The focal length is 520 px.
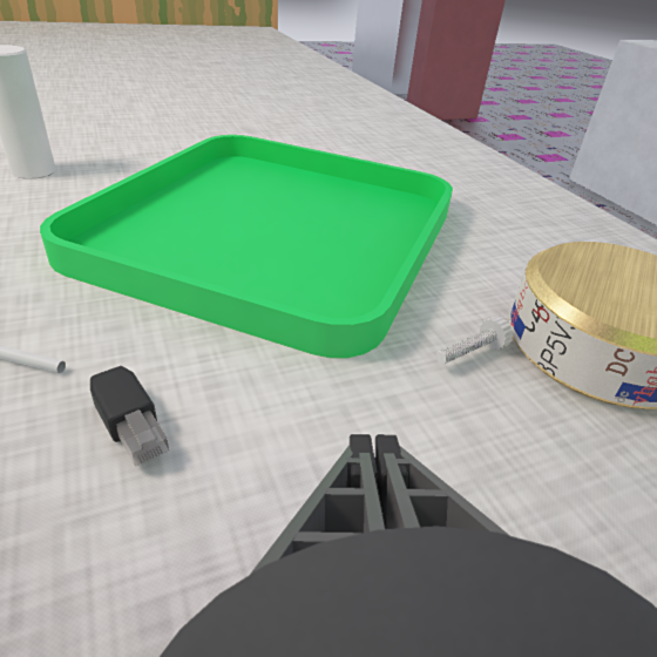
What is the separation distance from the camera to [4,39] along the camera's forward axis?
2.255ft

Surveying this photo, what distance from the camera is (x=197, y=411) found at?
193 millimetres

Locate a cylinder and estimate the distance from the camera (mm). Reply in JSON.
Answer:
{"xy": [22, 117], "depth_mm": 322}

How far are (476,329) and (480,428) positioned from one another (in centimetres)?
6.4

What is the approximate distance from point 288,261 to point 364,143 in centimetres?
22.1

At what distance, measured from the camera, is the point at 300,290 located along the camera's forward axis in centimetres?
25.7

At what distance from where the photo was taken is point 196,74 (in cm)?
61.0

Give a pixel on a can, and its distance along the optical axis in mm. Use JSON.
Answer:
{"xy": [591, 320], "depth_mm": 198}

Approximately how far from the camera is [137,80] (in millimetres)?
569

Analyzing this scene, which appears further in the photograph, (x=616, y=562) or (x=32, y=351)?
(x=32, y=351)

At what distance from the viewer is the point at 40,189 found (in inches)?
13.11

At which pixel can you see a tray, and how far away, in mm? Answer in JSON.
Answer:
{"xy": [259, 241], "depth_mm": 293}

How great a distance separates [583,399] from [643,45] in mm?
2102

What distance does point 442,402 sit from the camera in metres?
0.20

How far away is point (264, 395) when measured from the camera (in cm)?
20.1

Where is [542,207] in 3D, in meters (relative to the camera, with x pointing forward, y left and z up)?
(0.370, -0.152, 0.086)

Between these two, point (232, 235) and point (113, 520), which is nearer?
point (113, 520)

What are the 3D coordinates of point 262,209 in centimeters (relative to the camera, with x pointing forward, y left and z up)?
(32.6, 4.2, 7.5)

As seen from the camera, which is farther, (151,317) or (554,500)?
(151,317)

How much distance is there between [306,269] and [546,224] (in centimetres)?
17.7

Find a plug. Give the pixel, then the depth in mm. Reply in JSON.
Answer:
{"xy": [128, 413], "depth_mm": 174}

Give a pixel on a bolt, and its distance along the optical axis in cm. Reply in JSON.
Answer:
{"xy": [489, 337], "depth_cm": 22.7}
